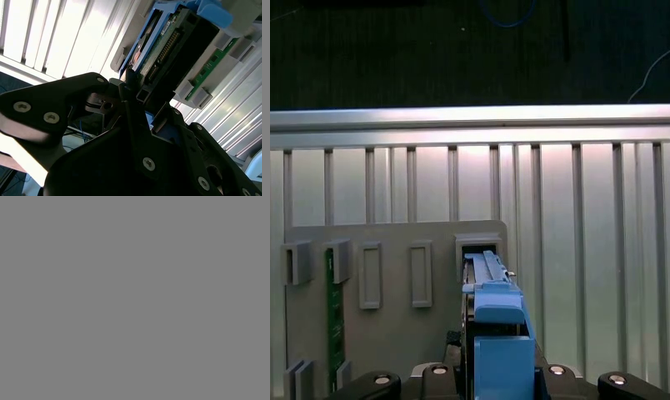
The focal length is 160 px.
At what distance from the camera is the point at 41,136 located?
0.07 m

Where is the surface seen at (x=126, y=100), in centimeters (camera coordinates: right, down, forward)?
(-0.3, 0.2, 10.4)

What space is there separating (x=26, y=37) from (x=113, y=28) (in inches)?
6.10

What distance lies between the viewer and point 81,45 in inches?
11.44

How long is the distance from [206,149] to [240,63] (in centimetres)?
27.3

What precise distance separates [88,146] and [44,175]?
0.02 metres

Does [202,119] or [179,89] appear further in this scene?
[202,119]

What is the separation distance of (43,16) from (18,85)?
1.22m

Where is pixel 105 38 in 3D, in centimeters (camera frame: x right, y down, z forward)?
(-4.4, -10.2, 28.4)

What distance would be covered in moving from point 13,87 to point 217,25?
59.25 inches

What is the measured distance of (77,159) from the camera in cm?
6.2

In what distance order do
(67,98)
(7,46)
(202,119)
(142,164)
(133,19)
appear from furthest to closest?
1. (202,119)
2. (7,46)
3. (133,19)
4. (67,98)
5. (142,164)

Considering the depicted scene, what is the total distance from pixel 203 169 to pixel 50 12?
1.001 feet

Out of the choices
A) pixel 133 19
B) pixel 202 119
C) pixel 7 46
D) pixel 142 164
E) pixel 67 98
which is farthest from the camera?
pixel 202 119

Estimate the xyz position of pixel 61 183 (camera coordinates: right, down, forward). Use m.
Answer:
(-0.023, 0.028, 0.053)

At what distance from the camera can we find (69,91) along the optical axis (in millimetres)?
90

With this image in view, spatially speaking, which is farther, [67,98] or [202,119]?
[202,119]

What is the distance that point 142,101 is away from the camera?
0.12m

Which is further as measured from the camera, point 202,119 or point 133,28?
point 202,119

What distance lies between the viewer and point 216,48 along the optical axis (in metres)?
0.28

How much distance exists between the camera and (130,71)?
0.516 feet

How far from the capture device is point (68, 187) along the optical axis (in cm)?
5.2

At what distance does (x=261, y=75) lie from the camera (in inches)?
12.41
